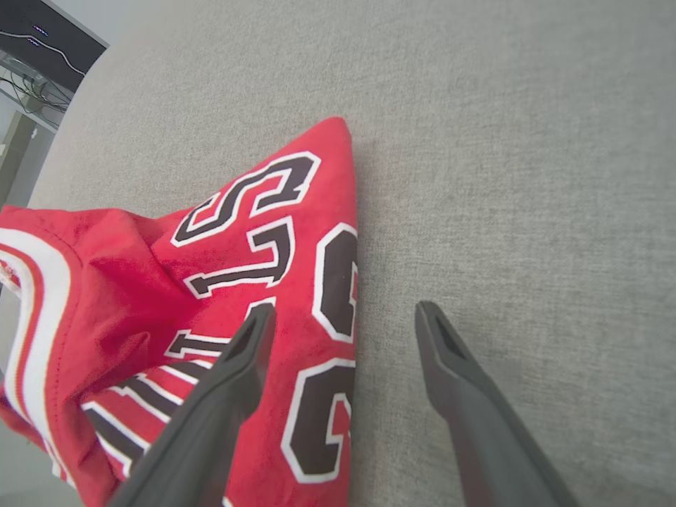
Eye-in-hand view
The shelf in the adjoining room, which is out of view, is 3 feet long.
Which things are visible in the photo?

The photo shows a red fabric item with black and white lettering, a grey textured surface, two dark gripper fingers, and some cables in the background.

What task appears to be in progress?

A gripper appears to be positioned to handle a red garment lying on a grey surface.

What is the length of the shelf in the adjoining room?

The shelf in the adjoining room is 3 feet long.

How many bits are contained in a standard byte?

Eight bits.

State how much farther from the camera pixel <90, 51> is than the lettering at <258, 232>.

107.7 cm

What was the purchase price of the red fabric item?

Cannot be determined from the photo.

